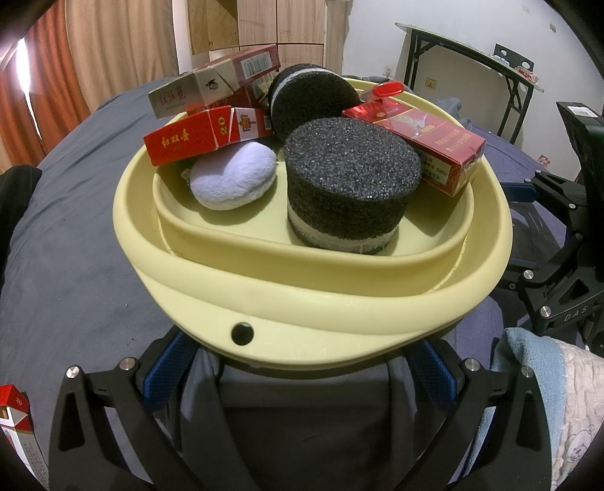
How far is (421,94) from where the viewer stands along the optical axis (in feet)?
4.408

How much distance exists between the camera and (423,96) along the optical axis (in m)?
1.350

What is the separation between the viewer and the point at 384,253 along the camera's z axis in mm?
107

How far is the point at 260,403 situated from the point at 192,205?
110mm

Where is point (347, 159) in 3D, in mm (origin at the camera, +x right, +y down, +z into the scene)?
(19, -34, 83)

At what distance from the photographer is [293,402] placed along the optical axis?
0.078 m

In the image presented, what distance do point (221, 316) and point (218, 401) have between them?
42mm

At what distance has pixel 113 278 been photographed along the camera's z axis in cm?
10.4

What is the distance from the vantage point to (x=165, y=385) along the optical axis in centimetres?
6.3

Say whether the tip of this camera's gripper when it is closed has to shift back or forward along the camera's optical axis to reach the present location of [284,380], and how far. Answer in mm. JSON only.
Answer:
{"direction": "back", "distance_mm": 48}

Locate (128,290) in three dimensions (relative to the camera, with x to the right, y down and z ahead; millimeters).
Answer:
(-94, 23, 101)

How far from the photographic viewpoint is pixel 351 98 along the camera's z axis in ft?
0.393

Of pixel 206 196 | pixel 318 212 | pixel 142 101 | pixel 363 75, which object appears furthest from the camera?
pixel 363 75

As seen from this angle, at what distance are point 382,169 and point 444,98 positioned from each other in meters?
1.979

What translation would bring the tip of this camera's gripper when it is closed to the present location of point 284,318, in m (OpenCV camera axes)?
(-0.003, -0.016, -0.070)

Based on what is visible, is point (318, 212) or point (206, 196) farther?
point (206, 196)

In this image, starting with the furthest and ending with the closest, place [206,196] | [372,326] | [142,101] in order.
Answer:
[142,101], [206,196], [372,326]

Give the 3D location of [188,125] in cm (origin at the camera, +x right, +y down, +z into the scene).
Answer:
(-5.2, -5.8, 8.9)

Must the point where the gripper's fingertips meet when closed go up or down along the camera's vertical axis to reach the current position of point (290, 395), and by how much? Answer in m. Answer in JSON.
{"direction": "down", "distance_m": 0.024}

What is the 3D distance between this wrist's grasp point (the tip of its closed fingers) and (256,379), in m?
0.054

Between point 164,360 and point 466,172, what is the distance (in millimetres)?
157

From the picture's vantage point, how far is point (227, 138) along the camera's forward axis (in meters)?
0.100

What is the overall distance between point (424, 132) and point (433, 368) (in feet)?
0.376

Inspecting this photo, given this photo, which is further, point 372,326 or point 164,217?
point 164,217

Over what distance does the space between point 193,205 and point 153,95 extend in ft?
0.243

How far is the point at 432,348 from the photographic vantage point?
0.071 meters

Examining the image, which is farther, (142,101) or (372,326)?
(142,101)
